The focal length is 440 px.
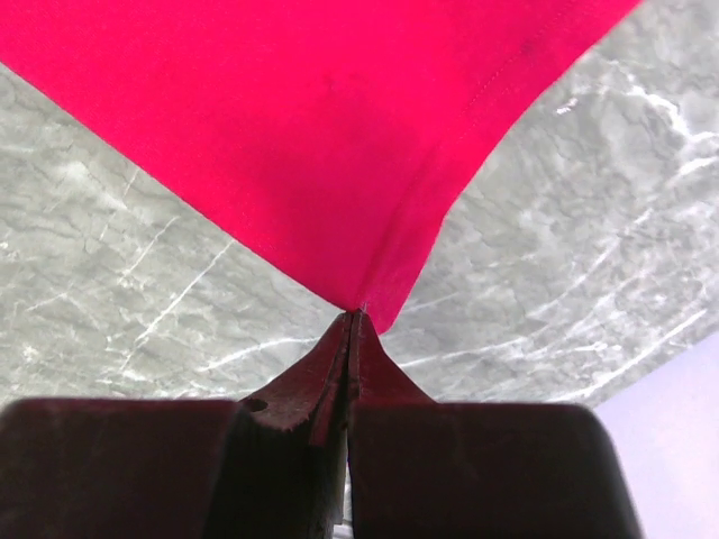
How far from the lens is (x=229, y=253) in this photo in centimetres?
17.8

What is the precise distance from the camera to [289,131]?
0.15 m

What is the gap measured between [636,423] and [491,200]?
0.27m

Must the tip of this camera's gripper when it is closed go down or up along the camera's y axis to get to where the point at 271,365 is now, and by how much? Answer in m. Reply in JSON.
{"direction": "down", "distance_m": 0.031}

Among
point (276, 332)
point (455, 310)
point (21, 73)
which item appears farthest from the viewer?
point (455, 310)

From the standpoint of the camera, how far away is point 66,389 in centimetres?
19.7

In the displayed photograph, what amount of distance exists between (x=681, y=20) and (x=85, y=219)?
0.23 meters

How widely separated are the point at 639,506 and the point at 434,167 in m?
0.31

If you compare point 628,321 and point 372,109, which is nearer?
point 372,109

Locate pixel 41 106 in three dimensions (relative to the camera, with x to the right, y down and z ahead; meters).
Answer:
(-0.098, -0.048, 0.130)

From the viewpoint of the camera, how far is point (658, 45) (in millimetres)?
172

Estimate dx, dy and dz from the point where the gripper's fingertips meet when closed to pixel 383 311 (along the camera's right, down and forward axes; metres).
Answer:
(0.012, 0.002, 0.058)

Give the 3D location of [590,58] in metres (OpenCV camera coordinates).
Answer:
(0.085, -0.080, 0.168)

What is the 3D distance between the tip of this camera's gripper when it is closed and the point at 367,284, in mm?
46

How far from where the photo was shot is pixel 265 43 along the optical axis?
13.4 cm

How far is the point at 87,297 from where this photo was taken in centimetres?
17.2

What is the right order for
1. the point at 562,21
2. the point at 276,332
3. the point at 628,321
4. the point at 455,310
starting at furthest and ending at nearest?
1. the point at 628,321
2. the point at 455,310
3. the point at 276,332
4. the point at 562,21

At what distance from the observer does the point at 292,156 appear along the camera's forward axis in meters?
0.16

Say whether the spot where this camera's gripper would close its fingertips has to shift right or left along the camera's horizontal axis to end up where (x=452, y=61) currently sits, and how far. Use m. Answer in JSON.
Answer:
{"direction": "right", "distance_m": 0.034}

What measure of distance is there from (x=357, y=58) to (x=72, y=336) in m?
0.16

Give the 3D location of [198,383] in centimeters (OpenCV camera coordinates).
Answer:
(-8.4, 5.7, 21.7)

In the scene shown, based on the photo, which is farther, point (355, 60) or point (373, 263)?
point (373, 263)

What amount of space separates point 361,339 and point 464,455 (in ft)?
0.28

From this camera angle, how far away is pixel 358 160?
6.42 inches

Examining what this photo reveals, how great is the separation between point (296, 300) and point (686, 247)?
229 mm

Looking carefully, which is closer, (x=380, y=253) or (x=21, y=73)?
(x=21, y=73)

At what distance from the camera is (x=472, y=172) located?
7.12 inches
